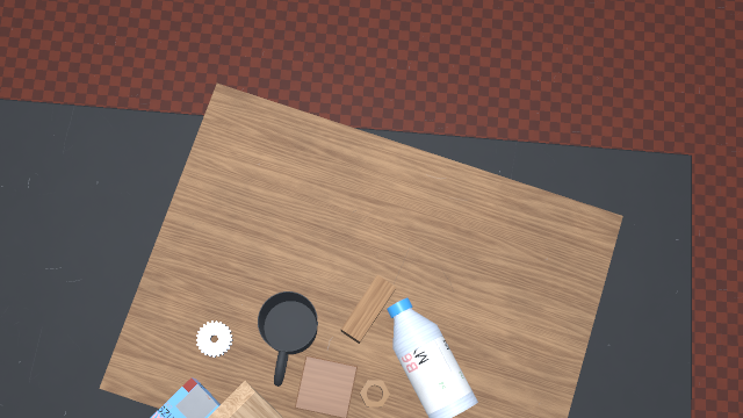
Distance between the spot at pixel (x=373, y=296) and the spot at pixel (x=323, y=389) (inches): 5.1 inches
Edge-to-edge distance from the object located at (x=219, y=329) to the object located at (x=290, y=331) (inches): 1.5 inches
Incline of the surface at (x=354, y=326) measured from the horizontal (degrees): 0°
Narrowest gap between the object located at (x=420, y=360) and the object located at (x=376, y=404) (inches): 1.2 inches
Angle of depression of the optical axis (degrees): 78°
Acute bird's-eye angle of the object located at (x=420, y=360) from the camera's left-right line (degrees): 62°
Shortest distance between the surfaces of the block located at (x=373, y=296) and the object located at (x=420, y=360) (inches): 0.2 inches
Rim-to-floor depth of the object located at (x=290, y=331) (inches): 3.1 inches
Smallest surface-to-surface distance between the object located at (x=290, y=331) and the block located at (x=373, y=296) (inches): 1.1 inches
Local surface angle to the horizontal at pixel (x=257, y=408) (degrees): 48°
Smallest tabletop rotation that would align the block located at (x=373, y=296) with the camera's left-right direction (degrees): 56°
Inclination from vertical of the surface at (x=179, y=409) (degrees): 90°
